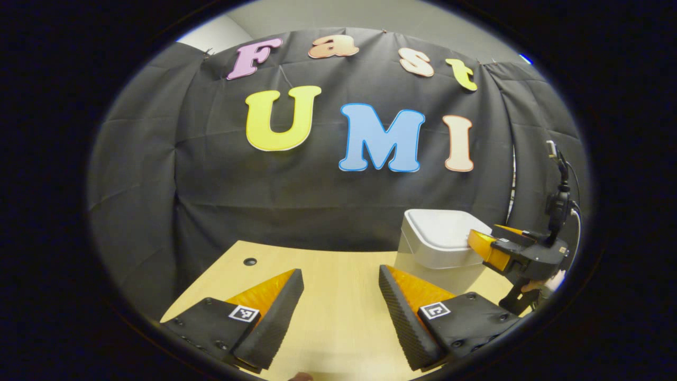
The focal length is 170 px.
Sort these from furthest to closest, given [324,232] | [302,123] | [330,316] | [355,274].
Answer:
[324,232], [302,123], [355,274], [330,316]

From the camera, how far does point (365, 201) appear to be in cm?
74.8

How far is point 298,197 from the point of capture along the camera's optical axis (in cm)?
72.9

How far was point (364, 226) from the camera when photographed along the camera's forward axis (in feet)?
2.534

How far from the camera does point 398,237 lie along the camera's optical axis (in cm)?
79.6

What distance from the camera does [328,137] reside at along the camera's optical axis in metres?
0.680

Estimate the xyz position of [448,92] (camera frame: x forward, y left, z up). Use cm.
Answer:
(63.6, -63.2, 66.5)

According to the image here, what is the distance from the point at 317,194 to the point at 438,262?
0.573m

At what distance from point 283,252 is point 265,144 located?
0.538 metres

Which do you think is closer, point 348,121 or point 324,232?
point 348,121

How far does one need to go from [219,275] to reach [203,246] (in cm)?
48.2

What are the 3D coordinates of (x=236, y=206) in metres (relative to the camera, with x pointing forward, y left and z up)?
(0.720, 0.496, -0.062)

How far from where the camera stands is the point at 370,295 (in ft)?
1.474

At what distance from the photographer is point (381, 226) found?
0.777 meters

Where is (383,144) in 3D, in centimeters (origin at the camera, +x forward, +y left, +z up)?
(69.2, -20.2, 25.5)

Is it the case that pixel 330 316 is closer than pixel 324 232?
Yes

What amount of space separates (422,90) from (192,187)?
1.363 metres

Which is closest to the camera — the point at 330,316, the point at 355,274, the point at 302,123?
the point at 330,316

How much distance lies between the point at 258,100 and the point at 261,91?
0.065 meters

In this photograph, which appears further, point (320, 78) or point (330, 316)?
point (320, 78)

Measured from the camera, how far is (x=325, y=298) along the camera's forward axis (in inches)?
17.14

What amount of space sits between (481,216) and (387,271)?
1036mm

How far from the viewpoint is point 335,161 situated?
0.703 meters
